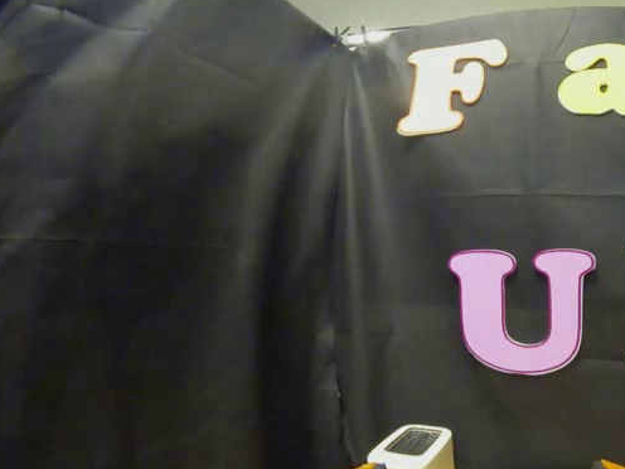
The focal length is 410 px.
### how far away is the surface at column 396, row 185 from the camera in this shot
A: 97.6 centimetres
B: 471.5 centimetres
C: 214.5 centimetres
A

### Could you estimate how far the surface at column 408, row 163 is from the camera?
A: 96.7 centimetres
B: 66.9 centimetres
A

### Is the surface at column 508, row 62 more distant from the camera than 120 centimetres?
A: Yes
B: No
B

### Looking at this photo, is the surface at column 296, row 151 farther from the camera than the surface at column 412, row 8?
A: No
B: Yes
A

